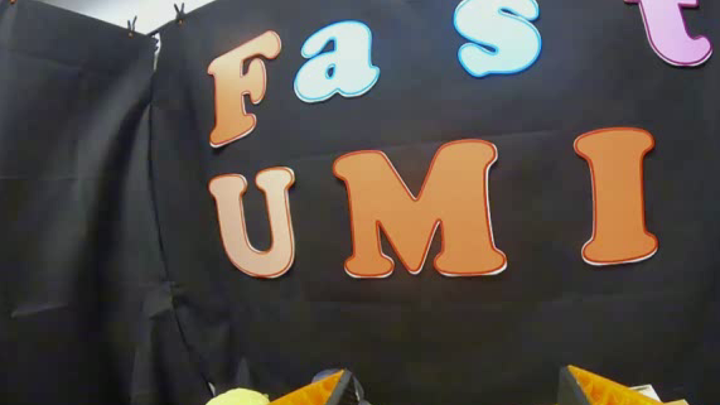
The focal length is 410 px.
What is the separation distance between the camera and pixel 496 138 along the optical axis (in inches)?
31.72

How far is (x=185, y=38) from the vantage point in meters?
1.30

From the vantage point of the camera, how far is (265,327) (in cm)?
109.0

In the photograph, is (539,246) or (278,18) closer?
(539,246)

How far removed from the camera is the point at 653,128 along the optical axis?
0.66 m

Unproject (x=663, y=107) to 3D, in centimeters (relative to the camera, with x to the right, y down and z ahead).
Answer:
(59.8, -22.9, 65.0)

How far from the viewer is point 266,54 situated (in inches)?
43.41

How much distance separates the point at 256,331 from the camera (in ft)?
3.64

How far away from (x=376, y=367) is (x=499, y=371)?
11.66 inches

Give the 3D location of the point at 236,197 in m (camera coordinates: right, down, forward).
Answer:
(-0.349, -0.016, 1.128)

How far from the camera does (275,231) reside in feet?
3.46

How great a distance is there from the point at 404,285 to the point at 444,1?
76.4cm

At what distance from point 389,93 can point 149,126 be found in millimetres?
924

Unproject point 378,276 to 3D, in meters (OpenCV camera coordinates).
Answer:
(0.039, 0.191, 0.919)

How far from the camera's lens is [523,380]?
2.509 ft

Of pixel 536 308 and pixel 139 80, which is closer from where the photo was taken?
pixel 536 308

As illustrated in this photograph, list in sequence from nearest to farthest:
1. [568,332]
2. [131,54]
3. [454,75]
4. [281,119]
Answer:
[568,332], [454,75], [281,119], [131,54]

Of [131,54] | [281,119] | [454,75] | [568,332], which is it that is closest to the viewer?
[568,332]

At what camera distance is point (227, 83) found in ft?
3.83

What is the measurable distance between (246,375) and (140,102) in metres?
1.10

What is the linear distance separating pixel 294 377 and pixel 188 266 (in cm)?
50.9

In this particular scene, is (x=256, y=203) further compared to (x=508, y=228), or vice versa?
(x=256, y=203)

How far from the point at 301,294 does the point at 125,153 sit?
82.9cm
